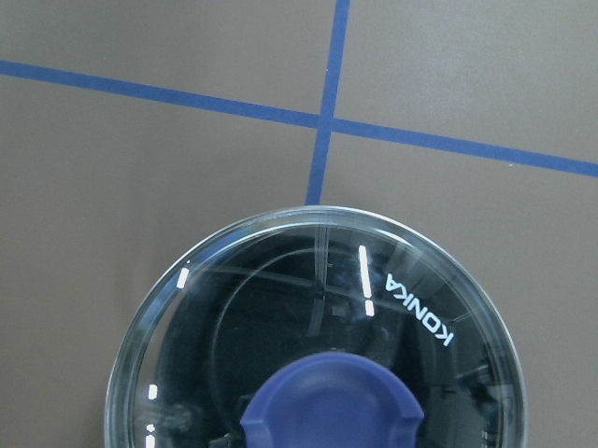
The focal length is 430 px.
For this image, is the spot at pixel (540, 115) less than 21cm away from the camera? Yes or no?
No.
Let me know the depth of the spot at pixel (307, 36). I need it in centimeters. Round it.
31
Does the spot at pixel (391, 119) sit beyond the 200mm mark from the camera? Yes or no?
Yes.
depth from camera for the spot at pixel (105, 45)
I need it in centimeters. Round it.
31
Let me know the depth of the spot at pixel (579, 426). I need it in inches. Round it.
12
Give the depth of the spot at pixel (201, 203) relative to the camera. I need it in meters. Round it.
0.30
